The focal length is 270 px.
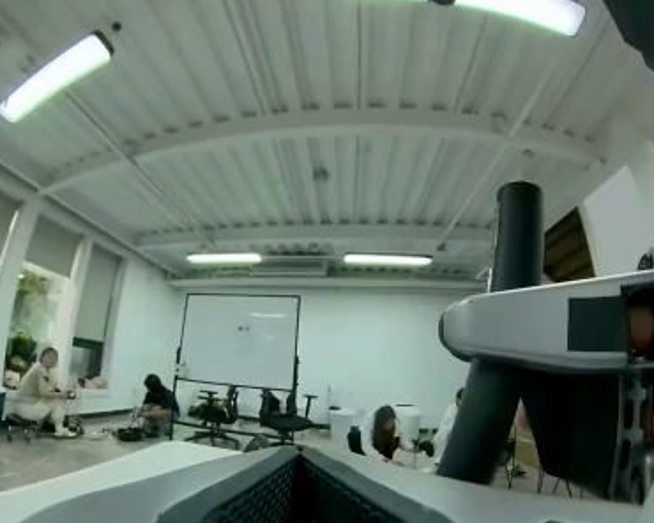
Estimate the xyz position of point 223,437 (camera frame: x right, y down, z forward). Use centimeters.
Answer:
(-120.9, 205.4, 254.8)

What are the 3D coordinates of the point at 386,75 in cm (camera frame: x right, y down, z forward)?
(40.5, -124.8, 166.3)

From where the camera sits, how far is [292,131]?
1895 millimetres

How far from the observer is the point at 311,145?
2281 mm

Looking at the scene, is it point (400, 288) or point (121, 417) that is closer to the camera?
point (121, 417)

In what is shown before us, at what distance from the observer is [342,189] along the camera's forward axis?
9.326 feet

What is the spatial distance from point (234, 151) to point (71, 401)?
342.0 cm

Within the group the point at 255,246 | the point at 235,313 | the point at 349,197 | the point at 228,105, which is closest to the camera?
the point at 228,105

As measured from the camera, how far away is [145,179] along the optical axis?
2195 mm

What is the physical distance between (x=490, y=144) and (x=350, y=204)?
1.515 meters

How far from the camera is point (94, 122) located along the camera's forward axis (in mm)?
1529

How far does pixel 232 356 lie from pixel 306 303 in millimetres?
2258

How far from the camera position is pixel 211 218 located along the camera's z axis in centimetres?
331.5

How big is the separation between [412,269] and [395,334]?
1.146 metres

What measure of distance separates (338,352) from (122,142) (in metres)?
3.899

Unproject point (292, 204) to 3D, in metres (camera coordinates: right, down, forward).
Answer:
(-0.382, -0.658, 3.042)

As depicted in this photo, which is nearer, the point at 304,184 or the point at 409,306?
the point at 304,184

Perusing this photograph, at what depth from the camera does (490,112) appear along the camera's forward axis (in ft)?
5.972

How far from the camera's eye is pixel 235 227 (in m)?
3.500

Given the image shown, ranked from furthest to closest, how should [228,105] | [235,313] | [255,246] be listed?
[255,246]
[235,313]
[228,105]

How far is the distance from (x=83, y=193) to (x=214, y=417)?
3.096 m

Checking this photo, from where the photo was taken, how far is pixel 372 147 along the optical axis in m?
2.288

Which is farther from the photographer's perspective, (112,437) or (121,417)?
(121,417)
